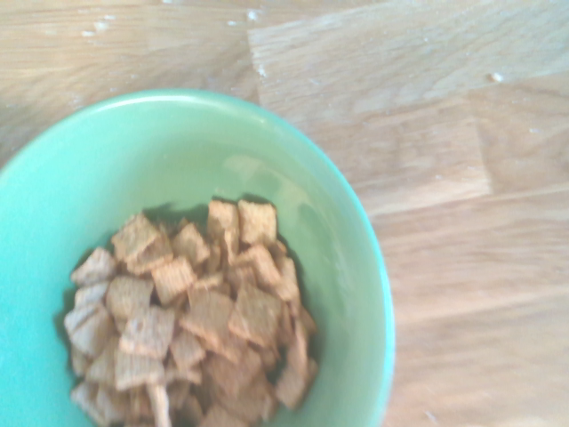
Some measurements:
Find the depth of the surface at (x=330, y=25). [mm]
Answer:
~262 millimetres
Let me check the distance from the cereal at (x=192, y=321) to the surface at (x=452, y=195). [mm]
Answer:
~130 millimetres
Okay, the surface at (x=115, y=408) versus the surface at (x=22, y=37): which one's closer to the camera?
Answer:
the surface at (x=115, y=408)
